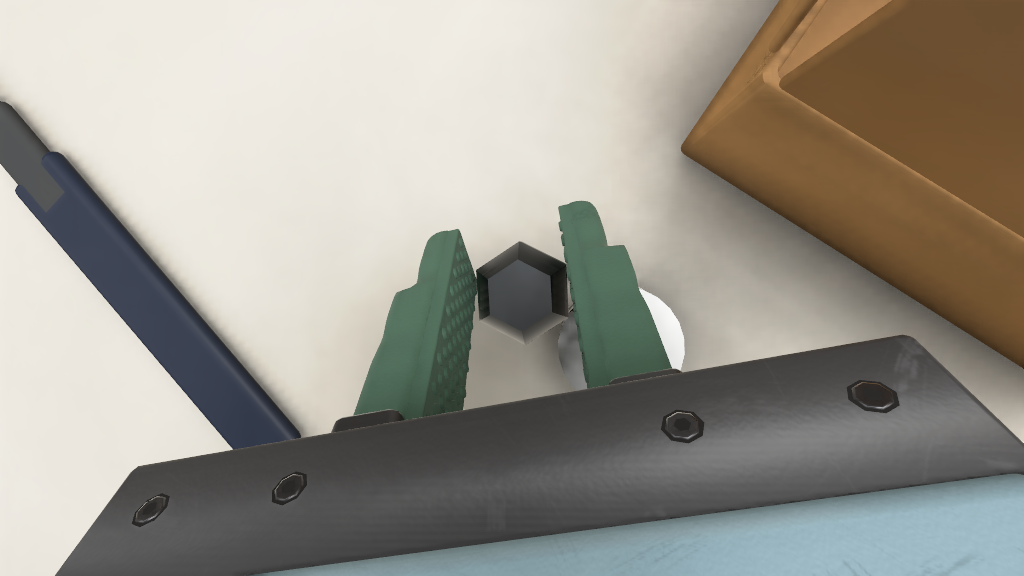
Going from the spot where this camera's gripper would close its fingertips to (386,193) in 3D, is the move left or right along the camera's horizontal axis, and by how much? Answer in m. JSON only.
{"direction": "left", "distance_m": 0.057}

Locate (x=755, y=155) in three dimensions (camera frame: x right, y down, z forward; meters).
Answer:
(0.078, -0.042, 0.158)

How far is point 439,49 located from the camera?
21.1 cm

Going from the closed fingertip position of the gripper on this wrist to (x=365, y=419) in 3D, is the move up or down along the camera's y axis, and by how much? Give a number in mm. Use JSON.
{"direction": "down", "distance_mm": 36}

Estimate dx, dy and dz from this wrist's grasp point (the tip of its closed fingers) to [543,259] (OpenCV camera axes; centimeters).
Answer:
(0.8, 0.5, -1.3)

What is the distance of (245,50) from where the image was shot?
0.728ft

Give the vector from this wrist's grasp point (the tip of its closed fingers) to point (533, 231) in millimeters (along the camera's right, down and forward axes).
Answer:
(8, -11, 61)

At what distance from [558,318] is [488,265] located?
0.025 meters

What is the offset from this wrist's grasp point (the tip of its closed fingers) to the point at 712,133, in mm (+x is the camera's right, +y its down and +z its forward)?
(65, -37, 10)

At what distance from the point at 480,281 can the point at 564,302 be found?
0.081 ft

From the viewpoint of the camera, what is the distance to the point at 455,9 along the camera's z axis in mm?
209

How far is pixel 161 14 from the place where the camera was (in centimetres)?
22.5

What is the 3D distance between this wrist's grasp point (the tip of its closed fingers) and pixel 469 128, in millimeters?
84

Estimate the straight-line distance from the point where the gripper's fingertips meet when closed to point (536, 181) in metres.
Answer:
0.068

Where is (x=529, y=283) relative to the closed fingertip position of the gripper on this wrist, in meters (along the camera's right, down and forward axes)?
(0.004, 0.012, -0.016)

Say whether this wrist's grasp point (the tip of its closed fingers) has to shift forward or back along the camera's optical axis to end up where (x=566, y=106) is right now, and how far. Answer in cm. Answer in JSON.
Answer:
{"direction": "forward", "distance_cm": 5.5}

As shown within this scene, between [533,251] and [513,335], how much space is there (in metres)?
0.025

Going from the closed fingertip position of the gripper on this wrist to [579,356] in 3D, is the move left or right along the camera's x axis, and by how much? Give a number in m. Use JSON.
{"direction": "right", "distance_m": 0.025}

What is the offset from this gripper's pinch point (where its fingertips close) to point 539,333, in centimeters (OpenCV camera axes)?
(0.7, 2.6, -1.0)

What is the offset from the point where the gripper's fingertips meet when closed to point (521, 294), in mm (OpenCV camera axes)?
(2, 15, -15)
